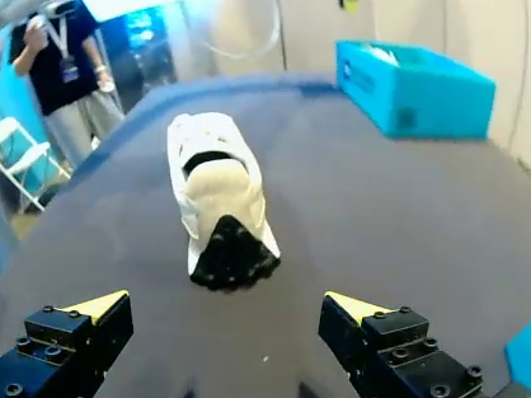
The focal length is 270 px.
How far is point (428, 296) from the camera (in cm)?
19.7
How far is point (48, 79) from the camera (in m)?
0.983
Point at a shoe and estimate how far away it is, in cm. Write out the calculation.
Position in the image: (233, 249)
Edges: (179, 207), (262, 191)
Apparent span = √((262 − 179)² + (207 − 191)²) = 85 px
Real span ≈ 7.1 cm
Depth = focal length × real span ÷ apparent span = 270 × 7.1 ÷ 85 = 22.6 cm
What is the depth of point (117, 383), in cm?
18.1
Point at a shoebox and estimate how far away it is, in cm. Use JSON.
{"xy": [414, 90], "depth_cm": 36.4}
